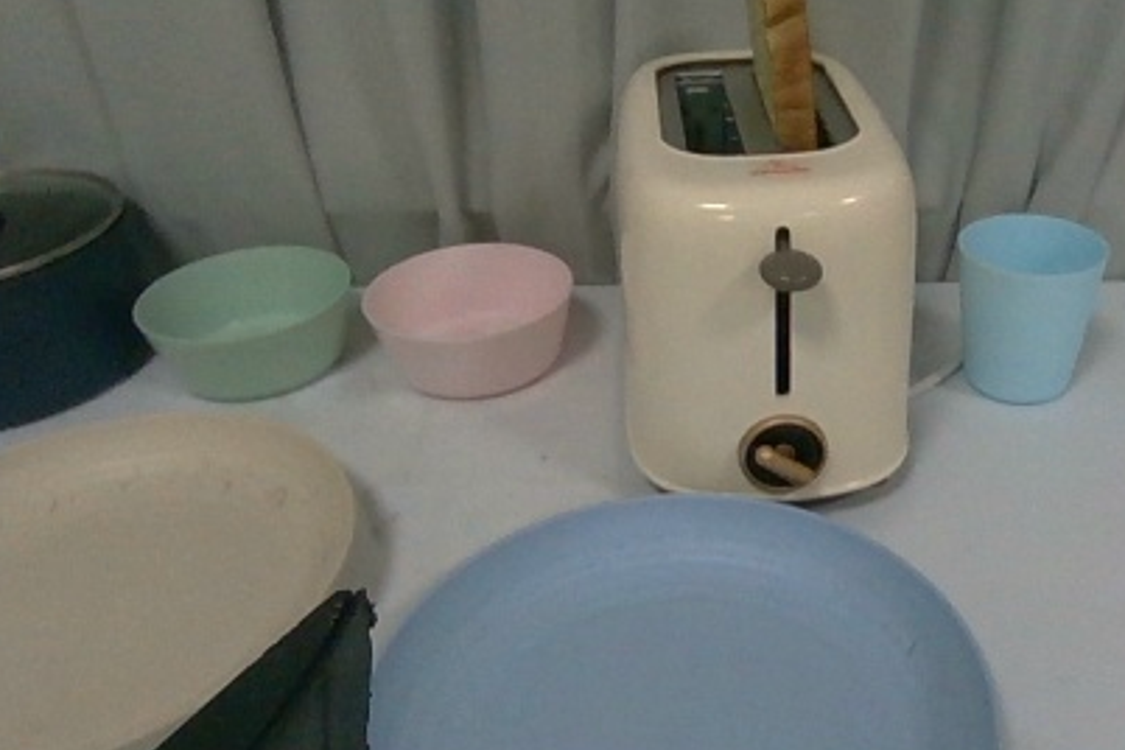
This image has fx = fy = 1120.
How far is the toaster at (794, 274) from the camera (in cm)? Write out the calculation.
True span ≈ 12.7 cm
Edges: (623, 277), (914, 273)
Apparent span = √((914 - 623)² + (277 - 273)²) = 291 px
Depth = focal length × true span / apparent span = 1120 × 12.7 / 291 = 48.9 cm
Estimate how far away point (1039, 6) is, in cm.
60.5
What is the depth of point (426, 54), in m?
0.619
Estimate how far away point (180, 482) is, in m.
0.543
